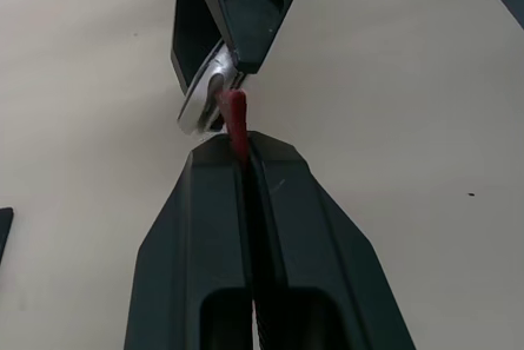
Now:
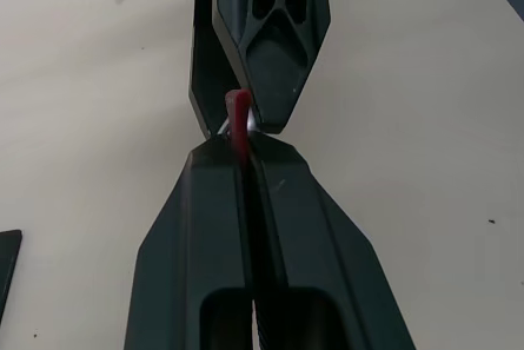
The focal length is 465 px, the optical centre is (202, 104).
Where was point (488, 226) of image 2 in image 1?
[469, 201]
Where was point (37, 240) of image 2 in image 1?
[29, 220]
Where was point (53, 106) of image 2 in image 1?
[46, 91]
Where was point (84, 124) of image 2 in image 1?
[76, 107]
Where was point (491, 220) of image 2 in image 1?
[473, 196]
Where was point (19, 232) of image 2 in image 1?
[10, 210]
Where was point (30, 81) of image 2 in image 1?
[24, 67]
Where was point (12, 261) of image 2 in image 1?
[2, 238]
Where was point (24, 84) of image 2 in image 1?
[18, 70]
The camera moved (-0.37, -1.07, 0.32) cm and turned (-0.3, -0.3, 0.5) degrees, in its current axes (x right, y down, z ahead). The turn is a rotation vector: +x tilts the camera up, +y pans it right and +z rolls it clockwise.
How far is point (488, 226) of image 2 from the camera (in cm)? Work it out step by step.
Same point in image 1: (469, 201)
Lens distortion: small
Corrected for the turn = (469, 201) rotated by (0.3, 0.3, -0.5) degrees = (473, 196)
Parallax in y = 196 − 226 = -30 px
Pixels from centre = 196 − 104 = 92 px
Depth = (focal length × move down − pixels from centre × move ahead) / parallax = (465 × (-1.07) − 92 × 0.32) / (-30) = (-497.55 − 29.44) / (-30) = -526.99 / (-30) = 17.6 cm
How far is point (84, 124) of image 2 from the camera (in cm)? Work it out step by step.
Same point in image 1: (76, 107)
Lens distortion: small
Corrected for the turn = (76, 107) rotated by (0.3, 0.3, -0.5) degrees = (79, 106)
Parallax in y = 106 − 124 = -18 px
Pixels from centre = 106 − 104 = 2 px
Depth = (focal length × move down − pixels from centre × move ahead) / parallax = (465 × (-1.07) − 2 × 0.32) / (-18) = (-497.55 − 0.64) / (-18) = -498.19 / (-18) = 27.7 cm
